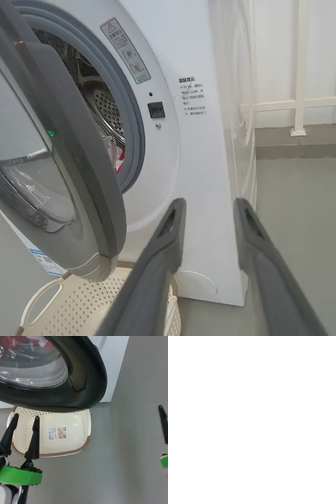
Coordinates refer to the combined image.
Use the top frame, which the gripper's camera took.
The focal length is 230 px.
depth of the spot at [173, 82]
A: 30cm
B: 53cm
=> A
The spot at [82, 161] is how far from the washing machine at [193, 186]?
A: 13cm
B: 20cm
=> B
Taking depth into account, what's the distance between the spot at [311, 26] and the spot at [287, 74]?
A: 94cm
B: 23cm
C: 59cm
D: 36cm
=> B
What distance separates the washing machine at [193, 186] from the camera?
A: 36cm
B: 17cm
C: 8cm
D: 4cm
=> A
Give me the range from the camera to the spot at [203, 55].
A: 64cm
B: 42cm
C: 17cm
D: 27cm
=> D
